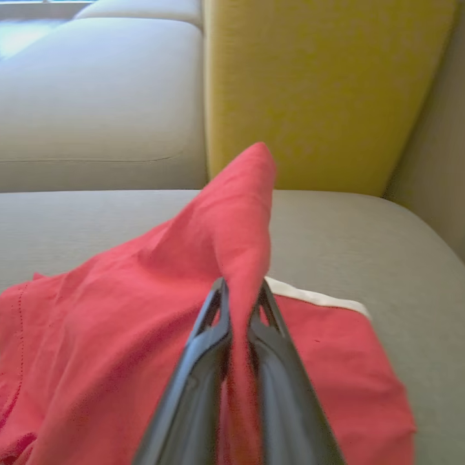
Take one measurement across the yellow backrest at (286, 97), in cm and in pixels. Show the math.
Actual size ≈ 26.2 cm
Edge pixels: (205, 97), (423, 97)
Size in pixels = 423 − 205 = 218 px
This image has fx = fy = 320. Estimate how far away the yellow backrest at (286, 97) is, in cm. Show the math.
Depth = focal length × actual size / size in pixels = 320 × 26.2 / 218 = 38.5 cm
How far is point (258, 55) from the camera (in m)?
0.354
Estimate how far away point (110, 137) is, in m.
0.537
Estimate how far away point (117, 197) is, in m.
0.371
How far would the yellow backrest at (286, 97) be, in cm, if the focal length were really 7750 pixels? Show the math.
Depth = focal length × actual size / size in pixels = 7750 × 26.2 / 218 = 931.4 cm
